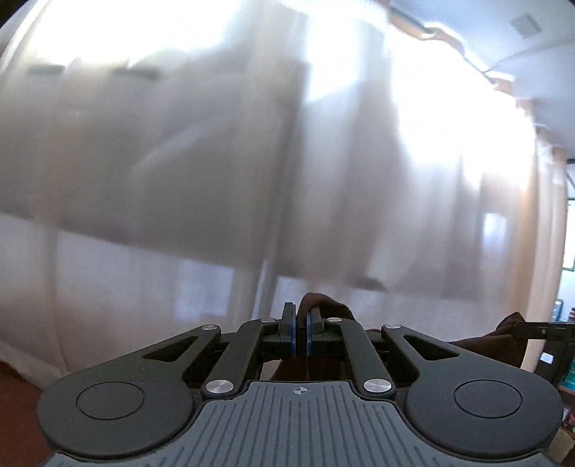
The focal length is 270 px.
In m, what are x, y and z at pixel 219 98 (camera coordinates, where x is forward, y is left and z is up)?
(0.426, 0.142, 0.263)

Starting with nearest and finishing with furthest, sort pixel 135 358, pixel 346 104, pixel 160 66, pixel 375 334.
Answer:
1. pixel 135 358
2. pixel 375 334
3. pixel 160 66
4. pixel 346 104

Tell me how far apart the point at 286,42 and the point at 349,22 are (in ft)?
0.57

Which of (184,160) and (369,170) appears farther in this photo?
(369,170)

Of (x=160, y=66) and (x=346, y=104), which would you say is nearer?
(x=160, y=66)

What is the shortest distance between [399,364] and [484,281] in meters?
0.78

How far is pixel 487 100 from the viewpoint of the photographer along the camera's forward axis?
0.56 meters

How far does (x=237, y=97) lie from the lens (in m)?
0.44

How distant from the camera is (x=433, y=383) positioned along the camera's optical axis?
0.05 metres

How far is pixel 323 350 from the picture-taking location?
97 millimetres

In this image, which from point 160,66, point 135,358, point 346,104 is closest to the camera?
point 135,358

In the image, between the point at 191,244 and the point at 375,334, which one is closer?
the point at 375,334

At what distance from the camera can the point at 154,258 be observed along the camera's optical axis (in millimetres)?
437

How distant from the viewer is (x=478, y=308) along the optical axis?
2.145 ft

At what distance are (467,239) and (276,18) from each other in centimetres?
71.9

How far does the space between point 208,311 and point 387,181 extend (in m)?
0.47

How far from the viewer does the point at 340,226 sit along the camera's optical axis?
0.55 metres

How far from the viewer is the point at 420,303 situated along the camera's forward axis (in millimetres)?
622

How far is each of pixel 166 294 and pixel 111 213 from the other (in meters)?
0.18

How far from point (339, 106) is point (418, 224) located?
0.33m

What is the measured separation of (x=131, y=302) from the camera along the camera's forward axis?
0.43 metres

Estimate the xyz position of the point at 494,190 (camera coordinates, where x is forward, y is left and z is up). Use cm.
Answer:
(60.9, -57.2, 15.0)

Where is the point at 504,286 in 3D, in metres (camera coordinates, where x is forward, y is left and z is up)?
(0.660, -0.667, -0.141)
